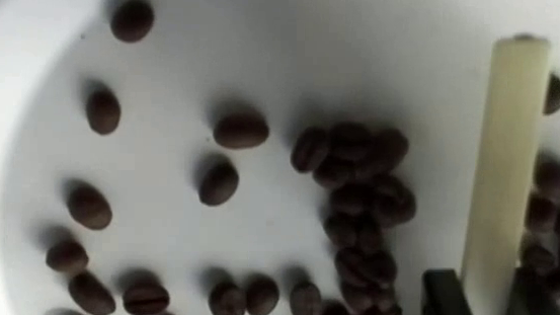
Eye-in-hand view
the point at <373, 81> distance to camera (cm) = 16.7
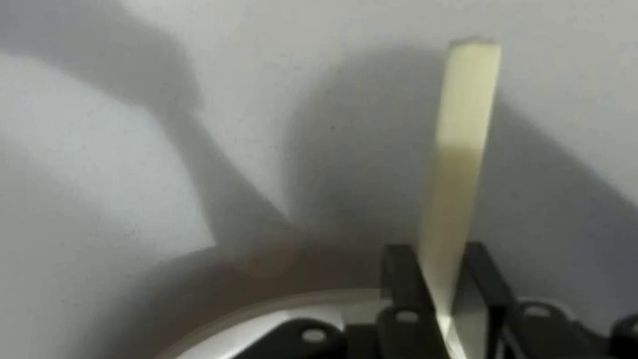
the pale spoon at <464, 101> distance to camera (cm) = 14.8
